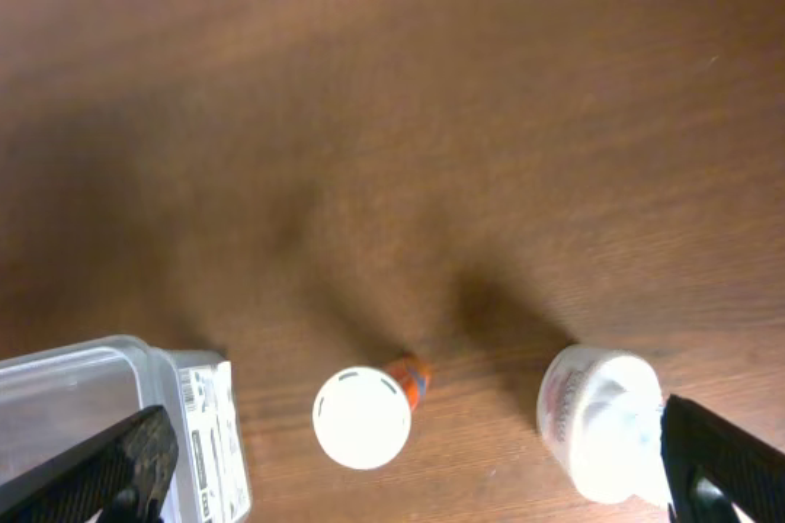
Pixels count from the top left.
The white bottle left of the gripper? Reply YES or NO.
NO
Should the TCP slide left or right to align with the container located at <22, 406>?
left
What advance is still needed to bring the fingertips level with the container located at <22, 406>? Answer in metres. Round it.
about 0.18 meters
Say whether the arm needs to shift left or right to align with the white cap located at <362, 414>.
left
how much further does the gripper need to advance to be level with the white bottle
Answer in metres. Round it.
about 0.08 meters
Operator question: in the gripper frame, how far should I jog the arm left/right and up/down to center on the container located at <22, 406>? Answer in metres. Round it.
0.27 meters left, 0.16 meters down
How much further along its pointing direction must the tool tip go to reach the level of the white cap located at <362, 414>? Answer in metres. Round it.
about 0.05 meters
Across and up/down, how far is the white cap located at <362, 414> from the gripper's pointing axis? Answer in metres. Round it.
0.01 meters left, 0.05 meters down
